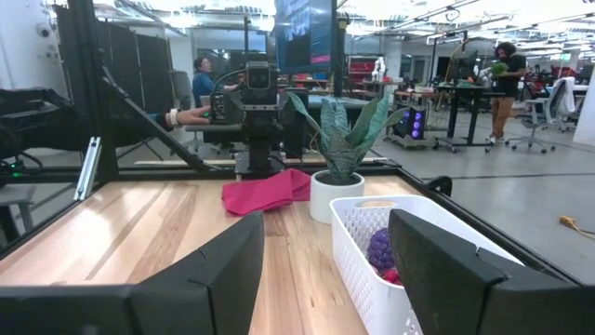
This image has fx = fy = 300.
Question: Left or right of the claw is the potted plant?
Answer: Right.

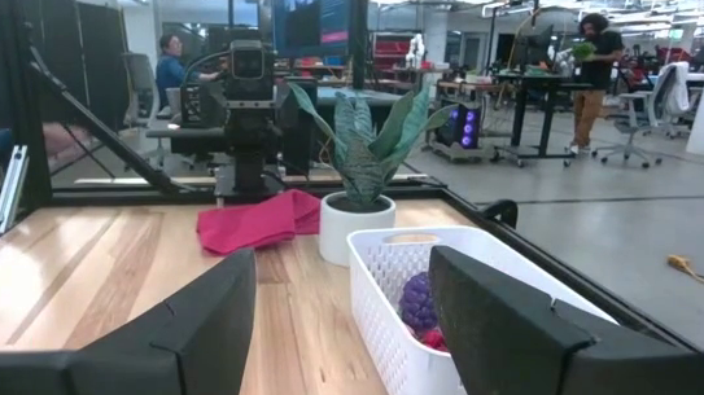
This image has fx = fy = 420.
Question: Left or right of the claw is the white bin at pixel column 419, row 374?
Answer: Right.

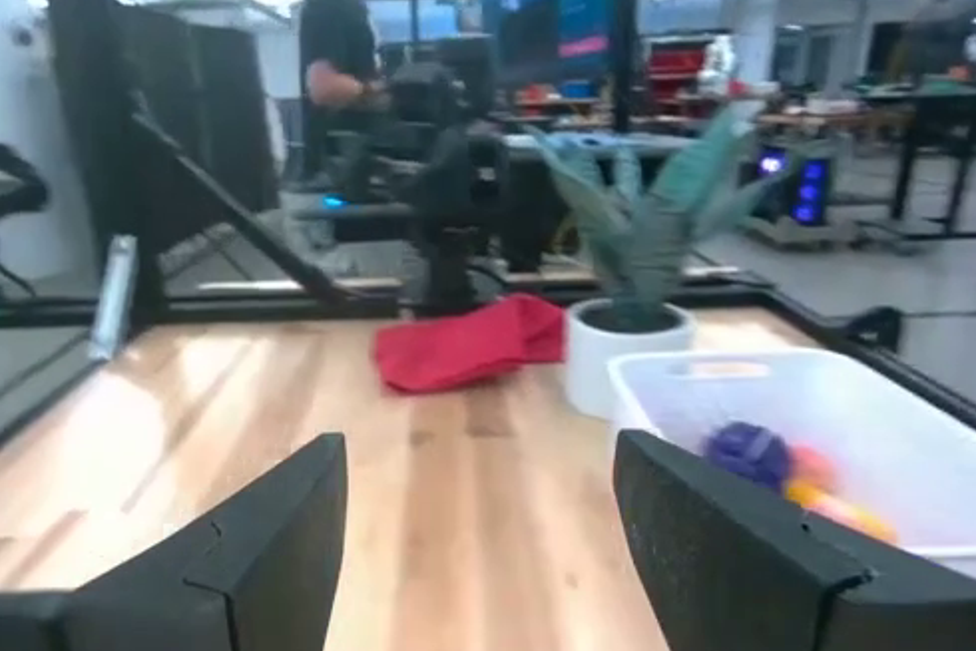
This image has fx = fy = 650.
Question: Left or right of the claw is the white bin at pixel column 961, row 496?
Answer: Right.

